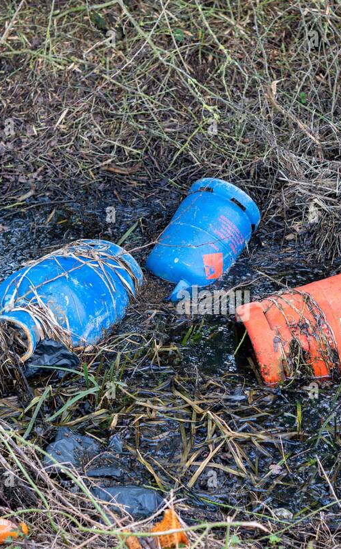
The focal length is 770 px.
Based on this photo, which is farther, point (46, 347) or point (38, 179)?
point (38, 179)

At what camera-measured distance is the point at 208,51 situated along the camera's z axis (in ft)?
16.3

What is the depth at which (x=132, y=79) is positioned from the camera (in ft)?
16.2

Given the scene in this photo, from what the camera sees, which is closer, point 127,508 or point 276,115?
point 127,508

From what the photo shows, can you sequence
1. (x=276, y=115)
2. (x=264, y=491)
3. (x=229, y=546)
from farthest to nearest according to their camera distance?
(x=276, y=115), (x=264, y=491), (x=229, y=546)

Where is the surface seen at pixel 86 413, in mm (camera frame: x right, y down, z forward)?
(-345, 569, 3161)

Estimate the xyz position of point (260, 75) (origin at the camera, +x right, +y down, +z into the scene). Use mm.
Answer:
(549, -1209, 4805)

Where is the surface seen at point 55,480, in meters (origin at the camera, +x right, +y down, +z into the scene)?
(-0.41, 0.73, 2.71)

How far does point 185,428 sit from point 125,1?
10.5 feet

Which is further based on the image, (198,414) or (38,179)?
(38,179)

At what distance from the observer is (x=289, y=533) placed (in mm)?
2597

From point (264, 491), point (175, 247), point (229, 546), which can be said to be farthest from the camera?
point (175, 247)

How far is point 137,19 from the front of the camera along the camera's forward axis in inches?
200

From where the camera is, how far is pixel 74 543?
2.38 metres

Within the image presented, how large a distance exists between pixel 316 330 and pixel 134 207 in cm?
166

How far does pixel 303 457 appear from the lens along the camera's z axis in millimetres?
2964

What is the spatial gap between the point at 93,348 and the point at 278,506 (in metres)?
1.12

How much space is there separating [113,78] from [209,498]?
9.95ft

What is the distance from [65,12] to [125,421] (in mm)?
3082

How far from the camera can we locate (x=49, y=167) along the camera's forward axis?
473cm

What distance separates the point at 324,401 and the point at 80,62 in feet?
9.45

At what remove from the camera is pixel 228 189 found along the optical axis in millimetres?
4015

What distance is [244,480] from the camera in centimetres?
286
